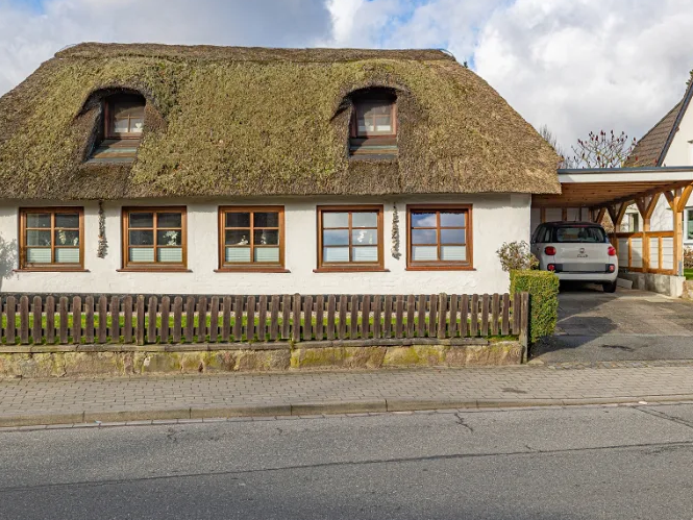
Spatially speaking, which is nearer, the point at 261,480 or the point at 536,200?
the point at 261,480

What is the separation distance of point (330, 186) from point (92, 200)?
4730 millimetres

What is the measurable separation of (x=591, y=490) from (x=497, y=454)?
1.11m

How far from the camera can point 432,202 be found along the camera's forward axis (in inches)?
547

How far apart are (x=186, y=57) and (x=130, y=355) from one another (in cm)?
848

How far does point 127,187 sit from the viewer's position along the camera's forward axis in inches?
526

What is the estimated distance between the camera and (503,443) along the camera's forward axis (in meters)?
6.66

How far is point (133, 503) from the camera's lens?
5.07 m

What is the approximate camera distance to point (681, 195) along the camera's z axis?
54.6ft

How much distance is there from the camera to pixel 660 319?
1370cm

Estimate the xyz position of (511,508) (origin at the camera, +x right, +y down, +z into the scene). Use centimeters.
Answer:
(114, 171, 490)

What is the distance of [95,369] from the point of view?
967 centimetres

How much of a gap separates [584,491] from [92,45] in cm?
1596

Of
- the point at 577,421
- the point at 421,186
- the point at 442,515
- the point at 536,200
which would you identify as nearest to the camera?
the point at 442,515

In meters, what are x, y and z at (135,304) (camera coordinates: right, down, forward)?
(-2.95, 0.63, 9.97)

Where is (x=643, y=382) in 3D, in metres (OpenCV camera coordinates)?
(3.94, 1.63, 9.37)

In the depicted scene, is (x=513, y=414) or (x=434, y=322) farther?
(x=434, y=322)

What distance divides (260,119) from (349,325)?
19.0 ft

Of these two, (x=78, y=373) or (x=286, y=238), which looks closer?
(x=78, y=373)

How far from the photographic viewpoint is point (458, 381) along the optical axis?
9302mm

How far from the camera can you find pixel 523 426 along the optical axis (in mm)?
7330

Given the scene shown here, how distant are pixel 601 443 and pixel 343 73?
10443 mm

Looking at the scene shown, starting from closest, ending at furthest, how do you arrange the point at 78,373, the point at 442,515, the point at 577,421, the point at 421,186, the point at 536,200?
1. the point at 442,515
2. the point at 577,421
3. the point at 78,373
4. the point at 421,186
5. the point at 536,200
